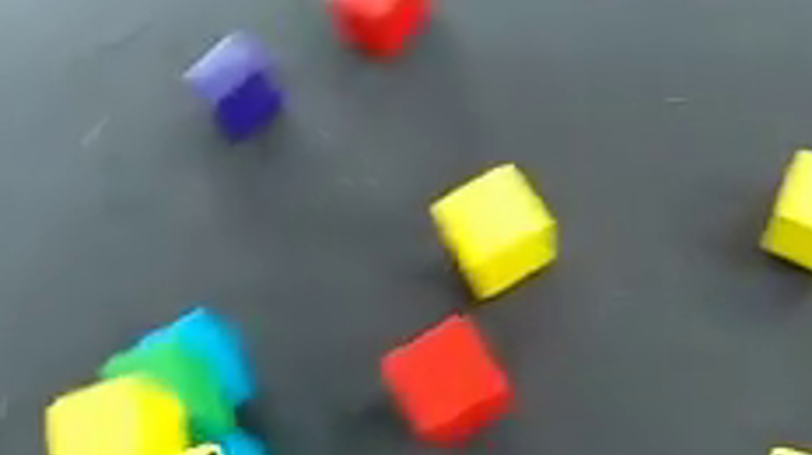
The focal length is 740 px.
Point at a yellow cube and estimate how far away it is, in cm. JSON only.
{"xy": [495, 218], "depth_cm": 26.5}
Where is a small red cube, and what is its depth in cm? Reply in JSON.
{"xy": [446, 383], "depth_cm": 23.9}
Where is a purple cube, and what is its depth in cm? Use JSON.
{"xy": [229, 71], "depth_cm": 31.7}
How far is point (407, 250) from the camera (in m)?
0.298
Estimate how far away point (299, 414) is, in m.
0.270
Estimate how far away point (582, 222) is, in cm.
29.4
